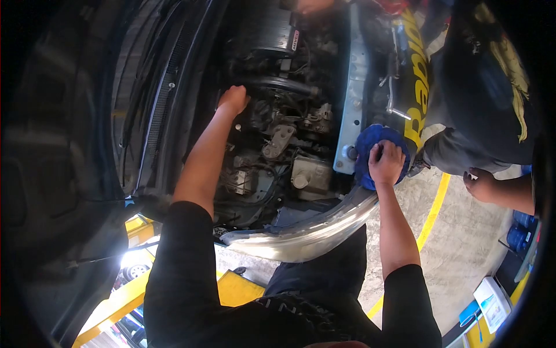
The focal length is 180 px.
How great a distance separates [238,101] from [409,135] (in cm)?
49.7

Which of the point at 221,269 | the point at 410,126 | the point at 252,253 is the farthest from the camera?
the point at 221,269

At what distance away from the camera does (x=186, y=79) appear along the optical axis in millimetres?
414

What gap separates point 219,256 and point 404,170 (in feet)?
6.133

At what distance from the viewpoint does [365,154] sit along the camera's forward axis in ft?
1.488

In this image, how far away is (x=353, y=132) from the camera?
460 mm

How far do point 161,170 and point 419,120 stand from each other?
2.668ft

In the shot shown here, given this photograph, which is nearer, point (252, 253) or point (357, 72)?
point (357, 72)

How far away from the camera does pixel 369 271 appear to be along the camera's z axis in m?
0.532

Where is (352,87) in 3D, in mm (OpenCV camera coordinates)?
(232, -264, 441)

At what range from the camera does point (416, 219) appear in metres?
1.031

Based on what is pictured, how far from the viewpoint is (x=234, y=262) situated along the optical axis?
1766mm

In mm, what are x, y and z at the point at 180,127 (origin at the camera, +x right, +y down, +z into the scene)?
(-301, -161, 499)

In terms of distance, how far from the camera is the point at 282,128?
2.070 feet

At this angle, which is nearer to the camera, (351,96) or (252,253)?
(351,96)

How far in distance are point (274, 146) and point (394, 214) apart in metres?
0.457

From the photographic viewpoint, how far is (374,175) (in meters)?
0.433

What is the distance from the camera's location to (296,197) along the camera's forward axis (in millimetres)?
721

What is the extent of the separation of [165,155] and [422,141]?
140.1 cm

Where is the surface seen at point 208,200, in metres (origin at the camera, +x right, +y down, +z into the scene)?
(-0.115, 0.040, 0.298)

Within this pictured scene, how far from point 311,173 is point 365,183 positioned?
0.223 m

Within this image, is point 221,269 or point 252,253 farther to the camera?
point 221,269

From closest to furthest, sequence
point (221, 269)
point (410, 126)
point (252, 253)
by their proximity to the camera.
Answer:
point (410, 126) < point (252, 253) < point (221, 269)
